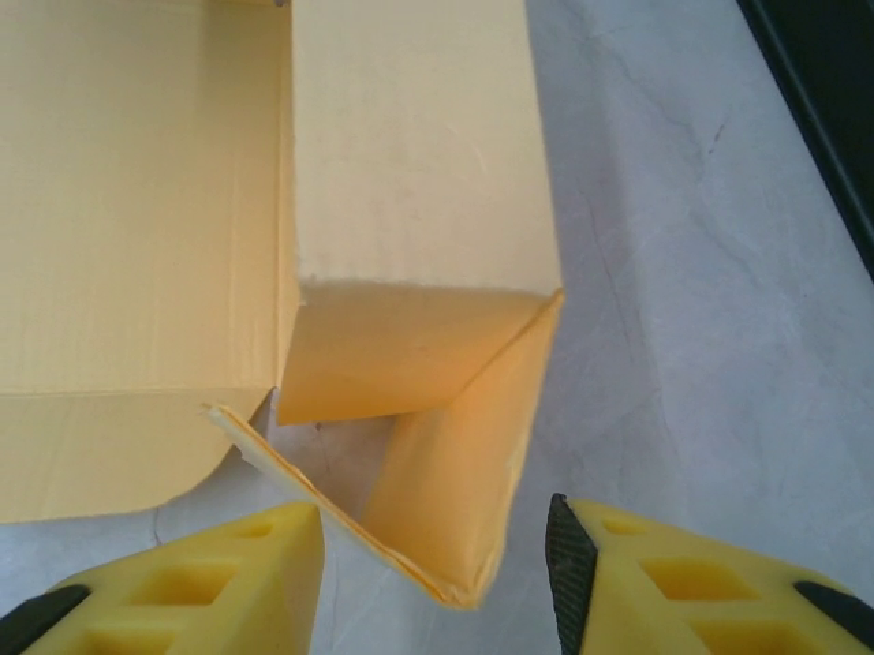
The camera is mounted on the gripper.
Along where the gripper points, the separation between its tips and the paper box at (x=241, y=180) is 11 cm.
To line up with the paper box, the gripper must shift left.
